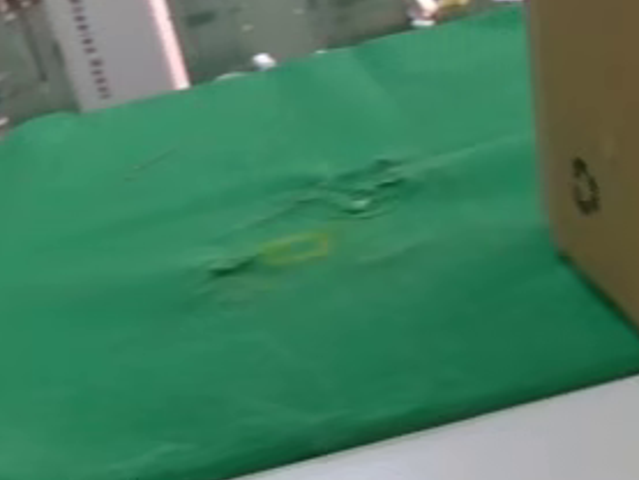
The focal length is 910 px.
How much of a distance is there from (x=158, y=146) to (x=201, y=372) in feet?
1.150

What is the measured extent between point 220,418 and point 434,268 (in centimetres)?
13.6

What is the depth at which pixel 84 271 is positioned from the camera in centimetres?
51.4

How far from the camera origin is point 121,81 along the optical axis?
232.8cm

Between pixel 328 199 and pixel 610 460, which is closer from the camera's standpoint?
pixel 610 460

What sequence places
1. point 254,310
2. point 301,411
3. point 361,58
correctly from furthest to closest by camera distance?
1. point 361,58
2. point 254,310
3. point 301,411

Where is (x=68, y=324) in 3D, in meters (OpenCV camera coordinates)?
(-0.127, 0.043, 0.456)

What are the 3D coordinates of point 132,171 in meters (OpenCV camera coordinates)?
(-0.136, -0.049, 0.663)

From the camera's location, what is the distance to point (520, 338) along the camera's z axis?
366mm

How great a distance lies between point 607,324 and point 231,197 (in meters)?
0.278

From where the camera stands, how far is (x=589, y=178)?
1.149 ft

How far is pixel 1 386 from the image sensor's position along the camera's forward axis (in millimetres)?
412

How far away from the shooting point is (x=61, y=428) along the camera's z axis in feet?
1.219

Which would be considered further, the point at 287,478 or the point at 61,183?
the point at 61,183

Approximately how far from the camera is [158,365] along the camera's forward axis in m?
0.402

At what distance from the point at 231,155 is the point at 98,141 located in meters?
0.157

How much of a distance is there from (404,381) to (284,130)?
1.165 ft

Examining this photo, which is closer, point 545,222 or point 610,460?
point 610,460

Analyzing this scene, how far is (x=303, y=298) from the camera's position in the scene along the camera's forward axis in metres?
0.432

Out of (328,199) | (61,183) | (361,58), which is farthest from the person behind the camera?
(361,58)

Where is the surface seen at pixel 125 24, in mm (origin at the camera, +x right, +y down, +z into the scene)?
(-481, -534, 2279)

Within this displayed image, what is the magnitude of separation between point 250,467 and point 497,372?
0.330 feet

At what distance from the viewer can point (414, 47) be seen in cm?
79.9
